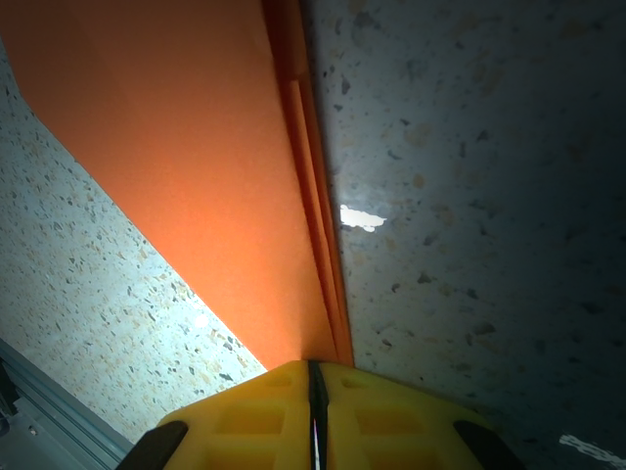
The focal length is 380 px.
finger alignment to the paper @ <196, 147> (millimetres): left: 26; up: 54
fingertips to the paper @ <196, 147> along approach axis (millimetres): 11
